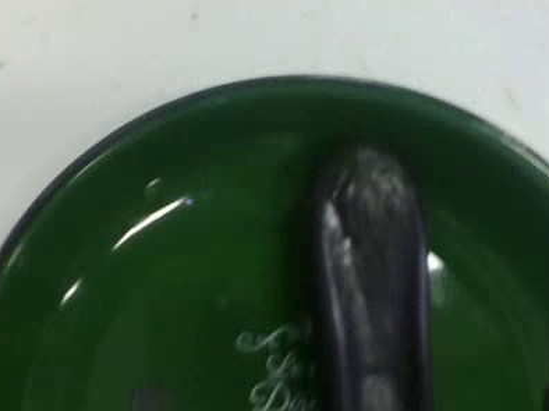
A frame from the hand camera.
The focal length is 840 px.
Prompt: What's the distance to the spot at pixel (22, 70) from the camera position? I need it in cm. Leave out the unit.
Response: 34.0

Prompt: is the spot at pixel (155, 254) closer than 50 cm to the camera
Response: yes

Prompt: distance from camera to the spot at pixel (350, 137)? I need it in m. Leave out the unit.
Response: 0.302

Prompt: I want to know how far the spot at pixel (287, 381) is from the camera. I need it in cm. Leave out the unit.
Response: 28.5

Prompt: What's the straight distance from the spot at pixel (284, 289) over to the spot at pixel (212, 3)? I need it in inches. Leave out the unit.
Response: 5.0

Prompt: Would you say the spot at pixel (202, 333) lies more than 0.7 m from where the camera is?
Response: no

